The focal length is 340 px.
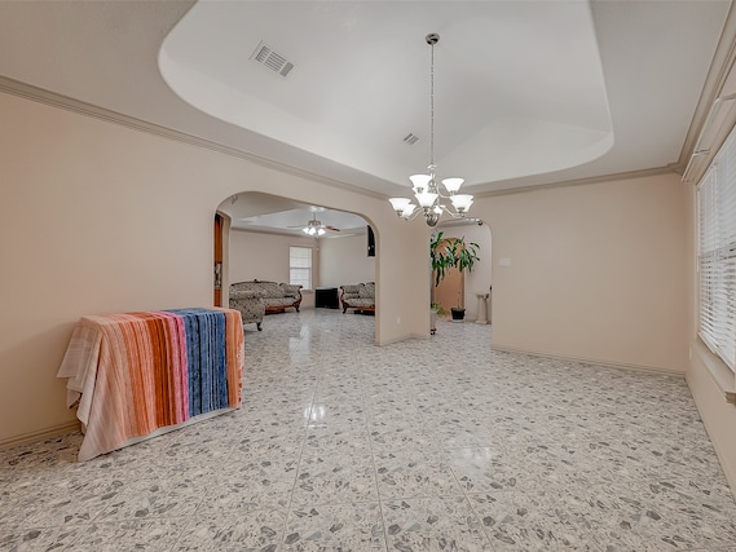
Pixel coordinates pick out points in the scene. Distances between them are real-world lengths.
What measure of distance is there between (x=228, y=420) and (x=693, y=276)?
4546mm

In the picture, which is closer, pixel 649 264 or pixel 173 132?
pixel 173 132

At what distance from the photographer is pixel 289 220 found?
32.3 ft

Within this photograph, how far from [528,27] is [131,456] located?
424 cm

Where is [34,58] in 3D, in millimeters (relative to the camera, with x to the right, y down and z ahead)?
(-2009, -1312, 2136)

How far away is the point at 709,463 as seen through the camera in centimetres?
203

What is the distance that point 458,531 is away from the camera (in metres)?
1.57

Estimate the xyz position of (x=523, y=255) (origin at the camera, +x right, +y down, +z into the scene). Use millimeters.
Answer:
(2323, -306, 4925)

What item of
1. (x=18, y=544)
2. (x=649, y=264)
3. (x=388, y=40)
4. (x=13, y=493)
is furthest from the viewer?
(x=649, y=264)

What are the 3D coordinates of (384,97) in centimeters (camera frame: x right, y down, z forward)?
(19, -192, 363)

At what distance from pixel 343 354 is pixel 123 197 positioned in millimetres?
3259

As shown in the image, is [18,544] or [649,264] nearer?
[18,544]

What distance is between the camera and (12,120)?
242 centimetres

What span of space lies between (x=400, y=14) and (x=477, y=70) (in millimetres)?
1062

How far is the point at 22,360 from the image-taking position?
2482mm

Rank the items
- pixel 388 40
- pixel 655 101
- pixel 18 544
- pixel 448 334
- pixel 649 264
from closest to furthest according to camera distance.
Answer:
1. pixel 18 544
2. pixel 655 101
3. pixel 388 40
4. pixel 649 264
5. pixel 448 334

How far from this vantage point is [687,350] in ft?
12.0

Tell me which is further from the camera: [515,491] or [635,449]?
[635,449]

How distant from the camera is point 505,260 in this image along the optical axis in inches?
201

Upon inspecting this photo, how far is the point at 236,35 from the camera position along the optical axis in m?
2.64

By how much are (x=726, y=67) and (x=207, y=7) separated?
130 inches

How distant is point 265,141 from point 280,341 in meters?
3.74

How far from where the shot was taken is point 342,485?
1.95 meters
